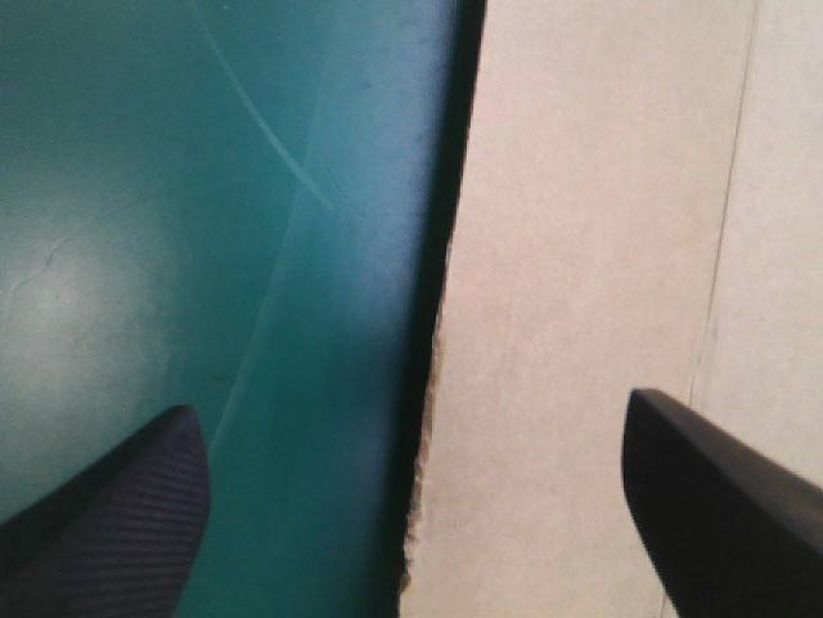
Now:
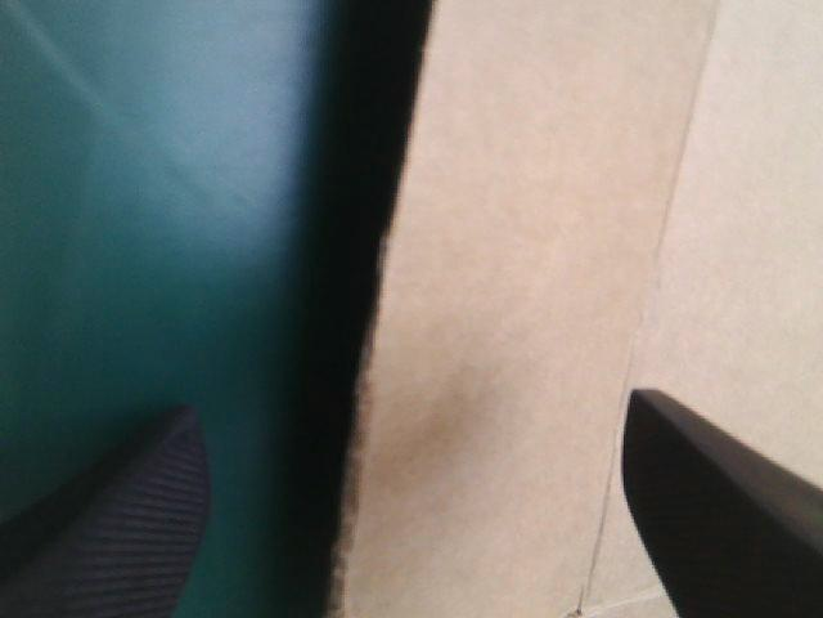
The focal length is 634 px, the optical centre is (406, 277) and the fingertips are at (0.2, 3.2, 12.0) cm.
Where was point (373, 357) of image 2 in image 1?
[441, 321]
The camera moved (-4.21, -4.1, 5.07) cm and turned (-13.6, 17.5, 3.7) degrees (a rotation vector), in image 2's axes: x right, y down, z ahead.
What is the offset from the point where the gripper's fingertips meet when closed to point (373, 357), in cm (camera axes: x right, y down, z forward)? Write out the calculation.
Same point in image 1: (441, 321)
Lens distortion: small
With the camera's turn undone = (441, 321) rotated by (13.6, -17.5, -3.7) degrees = (240, 171)
Parallax in y = 171 - 357 = -186 px
Pixels from centre = 171 - 277 = -106 px
Depth = (focal length * move down - pixels from centre * move ahead) / parallax = (634 * (-4.1) - (-106) * 5.07) / (-186) = (-2599.4 - (-537.42)) / (-186) = -2061.98 / (-186) = 11.1 cm
Right of the camera = (x - centre x) * depth / focal length = (373 - 406) * 11.1 / 634 = -0.6 cm
Down from the camera = (y - centre y) * depth / focal length = (357 - 277) * 11.1 / 634 = 1.4 cm
Offset = (right, down, depth) - fingertips = (-0.6, 1.4, 11.1) - (0.2, 3.2, 12.0) = (-0.8, -1.8, -0.9) cm
Would the fingertips close on that exact spot? no
